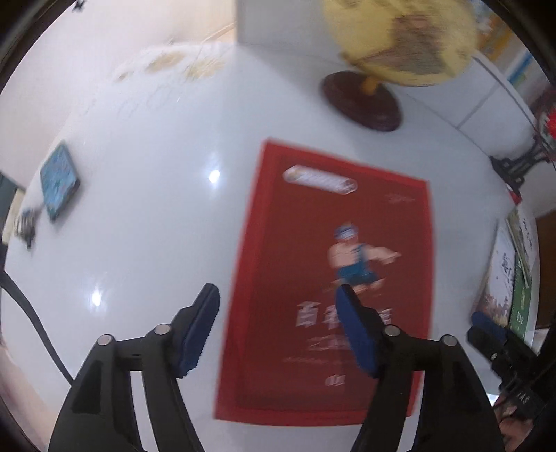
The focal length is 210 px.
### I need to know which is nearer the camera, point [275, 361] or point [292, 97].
Point [275, 361]

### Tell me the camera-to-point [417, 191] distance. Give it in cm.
About 17.1 cm

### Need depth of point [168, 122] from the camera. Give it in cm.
About 22.3 cm

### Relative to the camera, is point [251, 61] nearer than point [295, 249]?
No

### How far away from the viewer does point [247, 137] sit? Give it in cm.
About 22.3 cm

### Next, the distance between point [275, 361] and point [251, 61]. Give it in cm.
About 40.9 cm

